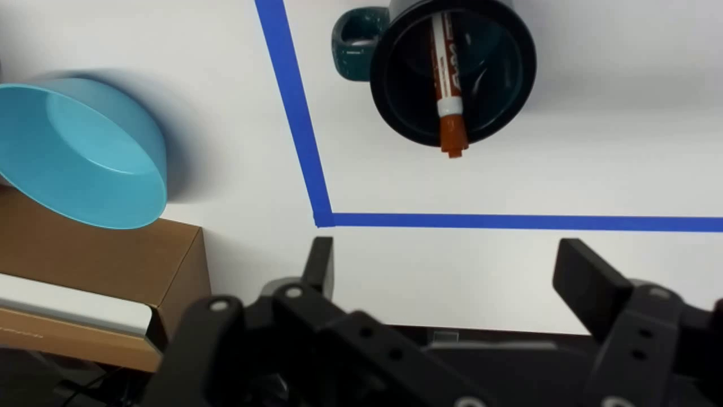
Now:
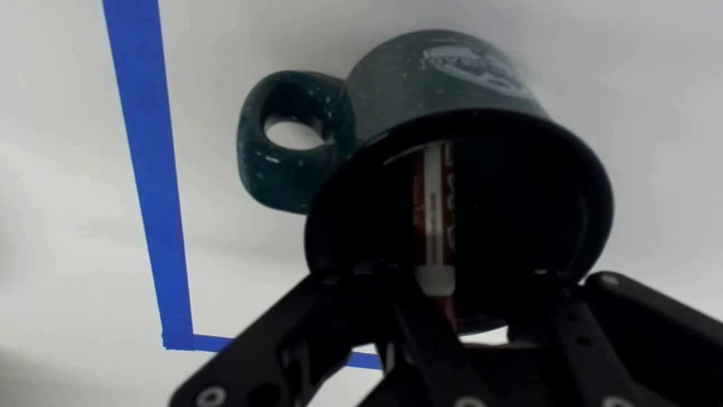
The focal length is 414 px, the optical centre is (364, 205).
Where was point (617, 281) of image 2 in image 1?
on the gripper
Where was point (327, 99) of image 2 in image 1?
[378, 19]
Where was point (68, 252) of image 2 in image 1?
[253, 161]
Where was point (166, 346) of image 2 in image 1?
[317, 225]
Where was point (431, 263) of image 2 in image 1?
[444, 96]
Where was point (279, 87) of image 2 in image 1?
[350, 19]
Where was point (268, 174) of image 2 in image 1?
[349, 61]
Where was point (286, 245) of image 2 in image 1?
[378, 131]
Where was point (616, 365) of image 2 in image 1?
on the gripper
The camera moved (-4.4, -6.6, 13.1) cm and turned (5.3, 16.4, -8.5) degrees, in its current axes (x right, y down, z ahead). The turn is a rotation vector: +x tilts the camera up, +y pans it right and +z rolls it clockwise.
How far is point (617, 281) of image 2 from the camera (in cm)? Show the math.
Same point in image 1: it moves with the camera, so can't triangulate
Estimated depth ≈ 11.9 cm
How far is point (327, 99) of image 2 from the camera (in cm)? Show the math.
Same point in image 1: (378, 19)
Lens distortion: small
Corrected for the turn = (378, 19) rotated by (-5.3, -16.4, 8.5) degrees = (284, 55)
Shift in y = 55 - 99 = -44 px
Pixels from centre = 55 - 205 = -150 px
Depth = (focal length × move down - pixels from centre × move ahead) / shift = (414 × (-6.6) - (-150) × 13.1) / (-44) = (-2732.4 - (-1965)) / (-44) = -767.4 / (-44) = 17.4 cm
